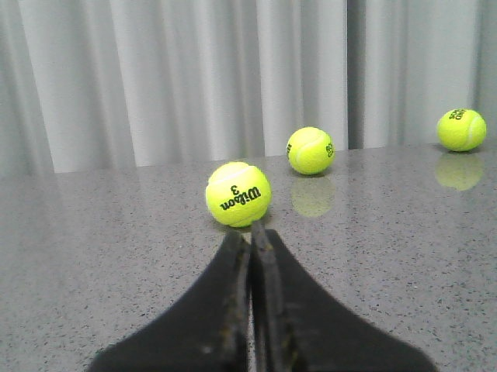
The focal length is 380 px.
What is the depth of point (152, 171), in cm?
64.6
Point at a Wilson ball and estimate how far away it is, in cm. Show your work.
Location: (238, 194)
Opposite edges: (207, 184), (268, 205)
Span in the image = sqrt((268 - 207)**2 + (205 - 184)**2) = 65 px
Actual span ~ 6.6 cm
Distance from the camera = focal length * actual span / span in the image = 380 * 6.6 / 65 = 38.6 cm
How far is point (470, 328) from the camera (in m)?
0.236
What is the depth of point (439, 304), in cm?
26.0
